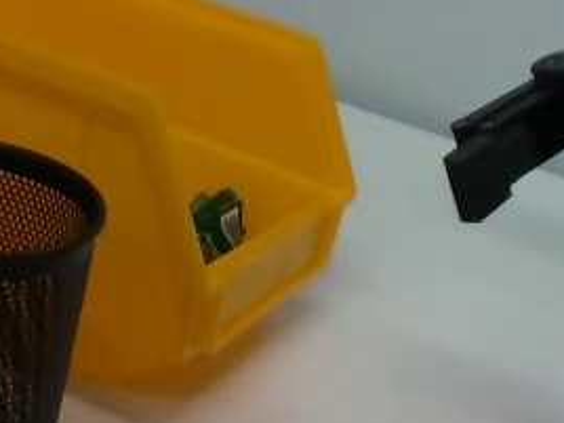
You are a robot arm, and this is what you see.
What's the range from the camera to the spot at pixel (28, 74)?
44.9 cm.
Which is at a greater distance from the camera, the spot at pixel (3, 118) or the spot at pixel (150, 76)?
The spot at pixel (150, 76).
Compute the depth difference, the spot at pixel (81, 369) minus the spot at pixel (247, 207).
-8.1 cm.
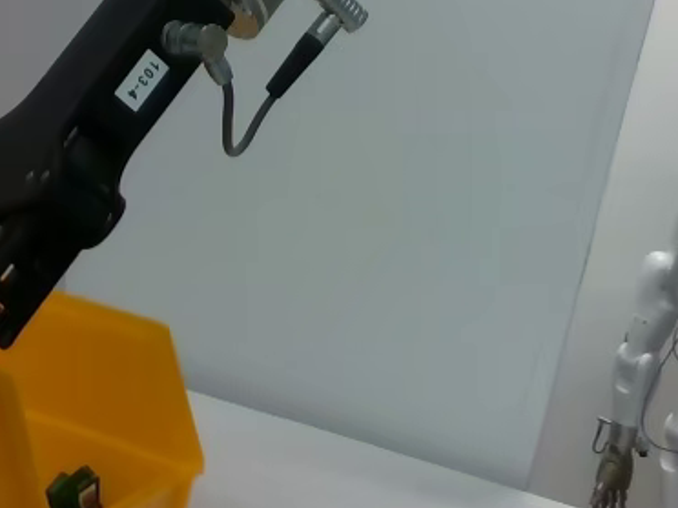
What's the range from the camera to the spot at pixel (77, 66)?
38.0 cm.
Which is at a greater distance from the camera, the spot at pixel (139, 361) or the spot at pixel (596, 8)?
The spot at pixel (596, 8).
